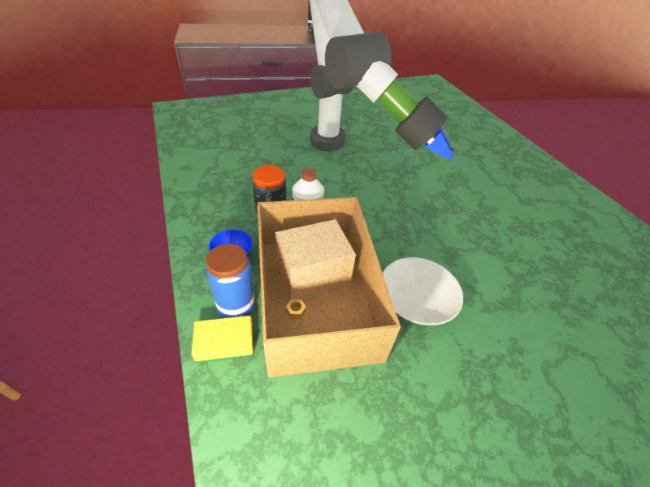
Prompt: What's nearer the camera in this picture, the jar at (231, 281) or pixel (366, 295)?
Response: jar at (231, 281)

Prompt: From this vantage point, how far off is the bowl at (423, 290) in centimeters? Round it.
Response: 71

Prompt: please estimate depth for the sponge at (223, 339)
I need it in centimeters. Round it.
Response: 59

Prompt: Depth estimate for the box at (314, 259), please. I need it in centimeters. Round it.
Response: 63

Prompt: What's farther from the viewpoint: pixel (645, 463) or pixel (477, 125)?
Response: pixel (477, 125)

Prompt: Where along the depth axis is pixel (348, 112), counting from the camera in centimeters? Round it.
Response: 123

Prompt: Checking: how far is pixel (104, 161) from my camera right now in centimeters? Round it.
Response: 229

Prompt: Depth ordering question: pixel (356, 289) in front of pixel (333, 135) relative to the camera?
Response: Yes

